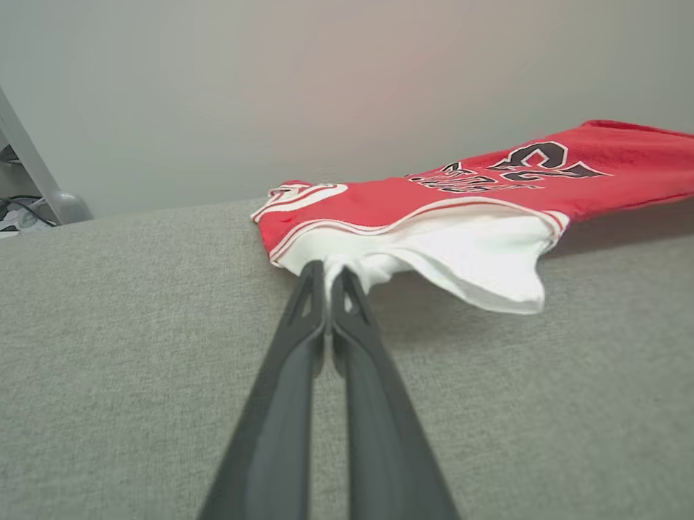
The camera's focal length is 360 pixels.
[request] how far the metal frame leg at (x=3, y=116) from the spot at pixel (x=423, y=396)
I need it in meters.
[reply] Around 0.554 m
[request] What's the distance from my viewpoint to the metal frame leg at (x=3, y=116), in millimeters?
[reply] Around 375 mm
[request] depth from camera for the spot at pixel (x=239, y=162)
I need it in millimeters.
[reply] Around 487 mm
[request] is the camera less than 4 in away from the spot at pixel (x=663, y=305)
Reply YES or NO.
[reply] NO
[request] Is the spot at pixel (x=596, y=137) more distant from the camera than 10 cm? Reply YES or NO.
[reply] YES
